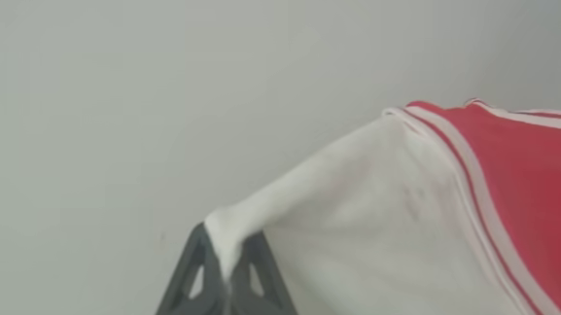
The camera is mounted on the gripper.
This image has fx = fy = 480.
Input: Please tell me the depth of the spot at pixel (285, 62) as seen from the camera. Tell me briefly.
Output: In camera coordinates, the spot at pixel (285, 62) has a depth of 17.2 in.
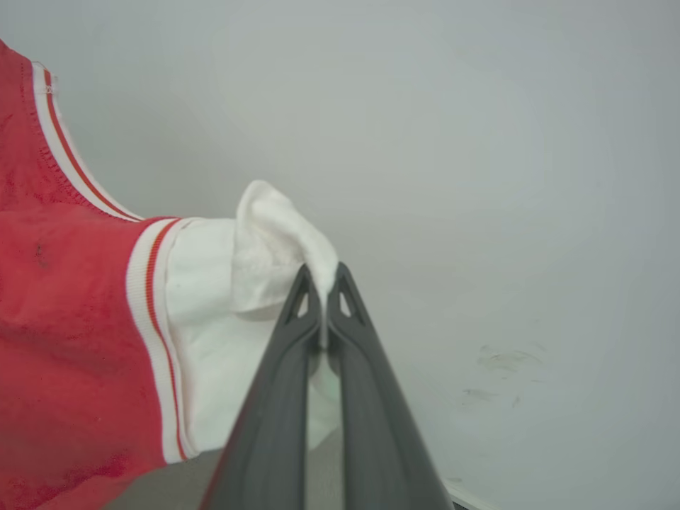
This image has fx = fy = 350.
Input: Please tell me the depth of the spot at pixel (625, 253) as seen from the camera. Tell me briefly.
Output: In camera coordinates, the spot at pixel (625, 253) has a depth of 16.7 in.
